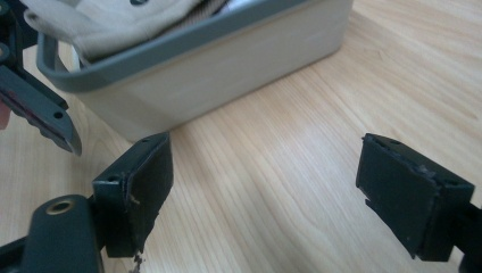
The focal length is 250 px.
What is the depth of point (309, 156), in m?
0.193
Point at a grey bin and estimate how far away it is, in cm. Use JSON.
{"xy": [151, 88], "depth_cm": 18.1}
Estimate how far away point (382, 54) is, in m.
0.245
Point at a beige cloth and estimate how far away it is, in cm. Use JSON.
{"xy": [102, 25], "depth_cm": 17.1}
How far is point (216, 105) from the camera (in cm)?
23.0
